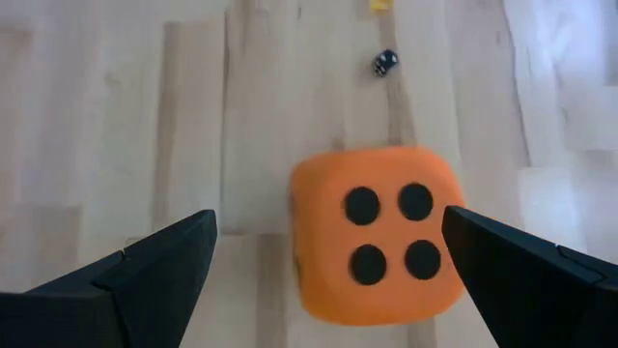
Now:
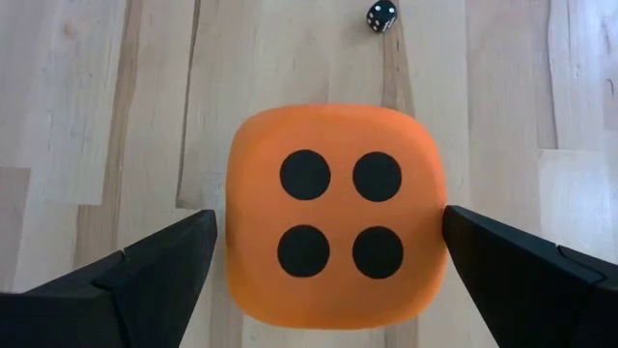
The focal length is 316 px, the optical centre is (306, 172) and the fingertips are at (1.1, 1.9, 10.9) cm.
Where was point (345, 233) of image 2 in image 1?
[397, 248]
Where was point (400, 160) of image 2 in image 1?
[430, 188]
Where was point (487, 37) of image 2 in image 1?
[466, 80]
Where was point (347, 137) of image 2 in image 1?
[389, 174]
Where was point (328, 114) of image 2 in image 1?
[373, 157]
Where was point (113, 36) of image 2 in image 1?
[152, 85]
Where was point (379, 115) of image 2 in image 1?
[409, 154]
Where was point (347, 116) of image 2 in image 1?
[388, 157]
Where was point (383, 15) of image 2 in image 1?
[388, 64]
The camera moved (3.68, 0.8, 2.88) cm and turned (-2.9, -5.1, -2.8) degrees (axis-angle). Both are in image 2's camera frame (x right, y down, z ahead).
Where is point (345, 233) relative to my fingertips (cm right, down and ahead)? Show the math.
Match in image 1: (397, 248)
Lens distortion: small
Corrected for the turn = (397, 248) rotated by (2.9, 5.1, 2.8) degrees = (424, 238)
Parallax in x = 424 - 345 = 79 px
Pixels from centre = 424 - 306 = 118 px
Depth = (focal length · move right - pixels from centre · move ahead) / parallax = (316 · 3.68 - 118 · 2.88) / 79 = (1162.88 - 339.84) / 79 = 823.04 / 79 = 10.4 cm
Right of the camera = (x - centre x) · depth / focal length = (345 - 306) · 10.4 / 316 = 1.3 cm
Down from the camera = (y - centre y) · depth / focal length = (233 - 172) · 10.4 / 316 = 2.0 cm
From the fingertips = (right, down, depth) - fingertips = (1.3, 2.0, 10.4) - (1.1, 1.9, 10.9) = (0.2, 0.1, -0.5) cm
If I closed now, would that point be between the fingertips? yes
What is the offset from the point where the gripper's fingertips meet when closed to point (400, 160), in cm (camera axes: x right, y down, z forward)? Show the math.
Match in image 1: (430, 188)
Lens distortion: small
Corrected for the turn = (430, 188) rotated by (2.9, 5.1, 2.8) degrees = (463, 179)
Parallax in x = 463 - 400 = 63 px
Pixels from centre = 463 - 306 = 157 px
Depth = (focal length · move right - pixels from centre · move ahead) / parallax = (316 · 3.68 - 157 · 2.88) / 63 = (1162.88 - 452.16) / 63 = 710.72 / 63 = 11.3 cm
Right of the camera = (x - centre x) · depth / focal length = (400 - 306) · 11.3 / 316 = 3.4 cm
Down from the camera = (y - centre y) · depth / focal length = (160 - 172) · 11.3 / 316 = -0.4 cm
From the fingertips = (right, down, depth) - fingertips = (3.4, -0.4, 11.3) - (1.1, 1.9, 10.9) = (2.3, -2.3, 0.4) cm
If I closed now, would that point be between the fingertips? no
